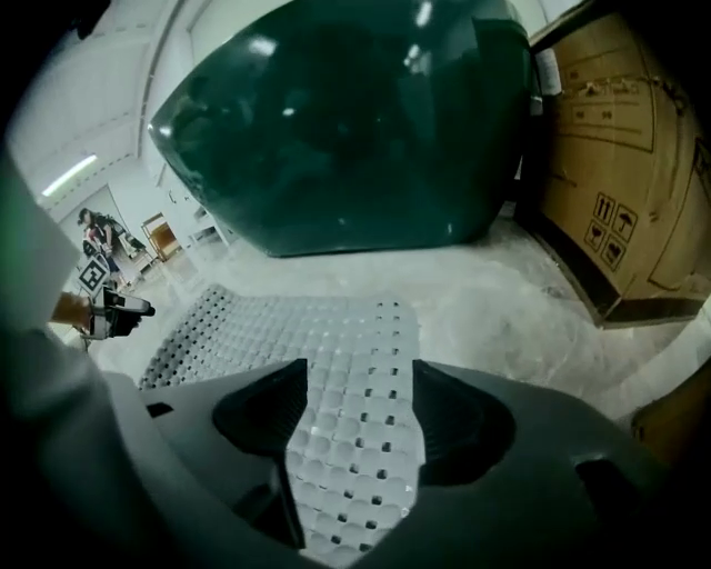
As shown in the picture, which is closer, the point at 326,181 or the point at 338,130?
the point at 338,130

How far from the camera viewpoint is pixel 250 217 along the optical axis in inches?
15.55

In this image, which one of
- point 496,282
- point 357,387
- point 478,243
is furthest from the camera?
point 478,243

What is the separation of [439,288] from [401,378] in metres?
0.175

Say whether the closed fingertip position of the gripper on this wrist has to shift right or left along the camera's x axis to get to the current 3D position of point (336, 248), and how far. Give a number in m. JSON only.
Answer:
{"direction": "left", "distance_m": 0.046}

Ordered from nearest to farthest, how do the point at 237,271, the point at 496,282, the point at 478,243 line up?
the point at 496,282
the point at 478,243
the point at 237,271

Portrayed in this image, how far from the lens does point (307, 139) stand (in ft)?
0.771

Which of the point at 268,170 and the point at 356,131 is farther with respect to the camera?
the point at 268,170

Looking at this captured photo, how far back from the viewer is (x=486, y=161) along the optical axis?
0.214m

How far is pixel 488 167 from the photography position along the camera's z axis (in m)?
0.221

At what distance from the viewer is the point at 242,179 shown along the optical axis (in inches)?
12.16

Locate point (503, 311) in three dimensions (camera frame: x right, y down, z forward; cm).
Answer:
(23.6, 4.6, 21.5)

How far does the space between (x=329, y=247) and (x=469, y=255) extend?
0.343 metres

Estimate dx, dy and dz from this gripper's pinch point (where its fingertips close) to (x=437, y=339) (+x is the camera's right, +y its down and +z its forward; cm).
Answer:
(12.1, 2.7, 11.0)

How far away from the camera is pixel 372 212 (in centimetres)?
33.5

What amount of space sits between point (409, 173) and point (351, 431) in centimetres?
38.5

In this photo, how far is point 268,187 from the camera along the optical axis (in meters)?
0.320

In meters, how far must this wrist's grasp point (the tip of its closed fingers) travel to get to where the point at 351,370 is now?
0.071

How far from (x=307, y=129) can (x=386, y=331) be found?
356 millimetres

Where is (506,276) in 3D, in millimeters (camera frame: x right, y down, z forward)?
(293, -13, 264)

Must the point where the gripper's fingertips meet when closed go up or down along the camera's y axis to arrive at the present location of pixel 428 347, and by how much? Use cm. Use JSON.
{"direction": "down", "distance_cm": 3.5}

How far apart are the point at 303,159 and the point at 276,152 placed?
6.4 centimetres

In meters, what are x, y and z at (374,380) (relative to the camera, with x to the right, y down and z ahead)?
(0.023, 0.118, 0.184)

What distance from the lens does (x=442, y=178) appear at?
25.5 cm

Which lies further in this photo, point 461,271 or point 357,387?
point 461,271

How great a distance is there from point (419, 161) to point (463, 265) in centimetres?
21.9

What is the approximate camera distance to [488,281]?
26.6cm
